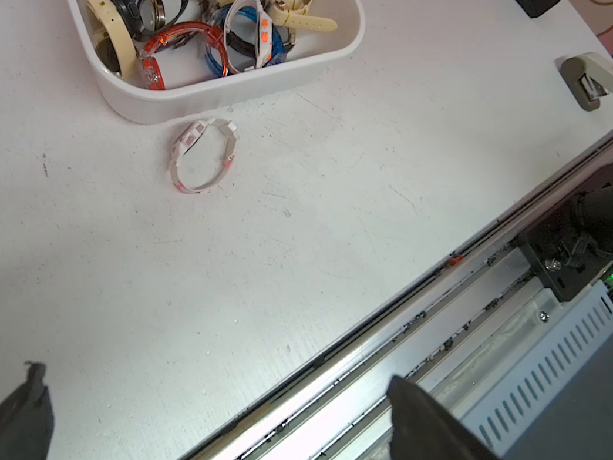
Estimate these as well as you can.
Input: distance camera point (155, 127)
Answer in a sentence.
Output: Measured from the camera, point (155, 127) is 304 mm away.
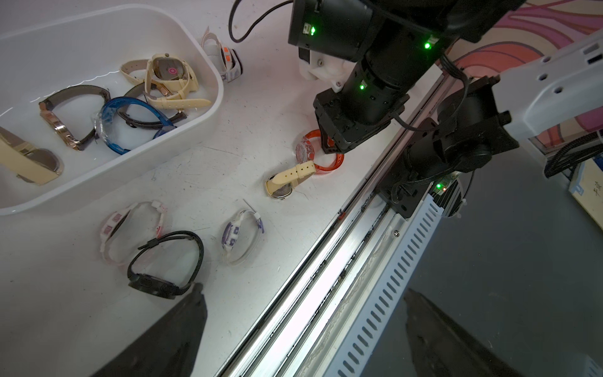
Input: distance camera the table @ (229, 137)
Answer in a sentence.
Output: Measured from the camera, the table @ (229, 137) is 299 mm away.
